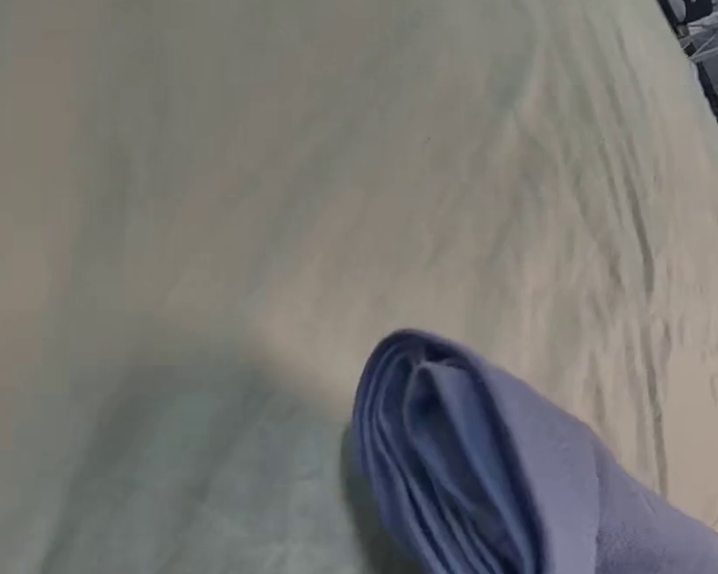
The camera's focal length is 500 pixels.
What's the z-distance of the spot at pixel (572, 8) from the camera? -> 14.0 in
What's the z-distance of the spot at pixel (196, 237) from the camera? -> 4.7 in
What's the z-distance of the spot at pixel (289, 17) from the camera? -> 6.1 in
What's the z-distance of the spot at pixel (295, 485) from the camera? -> 4.4 in
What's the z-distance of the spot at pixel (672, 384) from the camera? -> 10.6 in
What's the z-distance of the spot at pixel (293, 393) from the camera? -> 4.7 in
